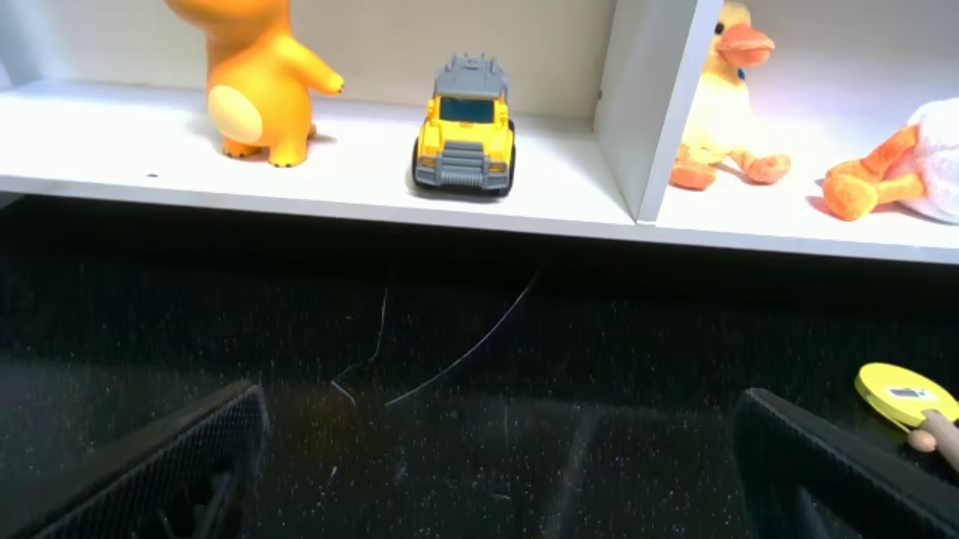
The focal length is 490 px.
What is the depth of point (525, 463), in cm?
25.9
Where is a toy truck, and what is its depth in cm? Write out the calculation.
Position in the image: (465, 151)
Opposite edges: (426, 119), (512, 128)
Apparent span = √((512 - 426)² + (128 - 119)²) = 86 px
Physical span ≈ 5.1 cm
Depth = focal length · physical span / apparent span = 490 · 5.1 / 86 = 29.1 cm
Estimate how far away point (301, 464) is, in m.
0.251
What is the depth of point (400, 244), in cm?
42.5
